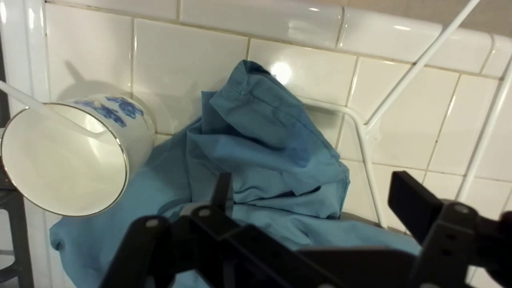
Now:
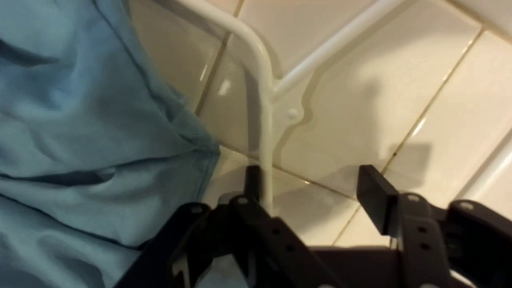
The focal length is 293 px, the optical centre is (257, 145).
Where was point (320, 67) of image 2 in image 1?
[384, 114]
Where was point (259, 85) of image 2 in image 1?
[359, 129]
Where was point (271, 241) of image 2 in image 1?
on the gripper
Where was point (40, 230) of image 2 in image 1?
[288, 216]
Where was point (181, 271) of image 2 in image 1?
on the gripper
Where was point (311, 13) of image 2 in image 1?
[375, 94]
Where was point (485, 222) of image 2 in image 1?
on the gripper
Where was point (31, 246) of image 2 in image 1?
[287, 224]
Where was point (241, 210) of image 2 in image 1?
on the gripper
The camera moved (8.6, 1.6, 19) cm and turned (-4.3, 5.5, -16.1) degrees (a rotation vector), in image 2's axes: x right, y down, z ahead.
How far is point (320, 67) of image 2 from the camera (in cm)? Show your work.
Same point in image 1: (384, 114)
Lens distortion: small
Corrected for the turn = (384, 114) rotated by (4.3, -5.5, 16.1) degrees = (359, 125)
Disparity in y = 125 - 67 = 58 px
Pixels from centre = 125 - 145 = -20 px
Depth = (focal length * move down - pixels from centre * move ahead) / disparity = (293 * 1.6 - (-20) * 19) / 58 = (468.8 - (-380)) / 58 = 848.8 / 58 = 14.6 cm
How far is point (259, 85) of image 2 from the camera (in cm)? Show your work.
Same point in image 1: (359, 129)
Lens distortion: small
Corrected for the turn = (359, 129) rotated by (4.3, -5.5, 16.1) degrees = (332, 132)
Disparity in x = 332 - 259 = 73 px
Pixels from centre = 332 - 257 = 75 px
Depth = (focal length * move right - pixels from centre * move ahead) / disparity = (293 * 8.6 - 75 * 19) / 73 = (2519.8 - 1425) / 73 = 1094.8 / 73 = 15.0 cm
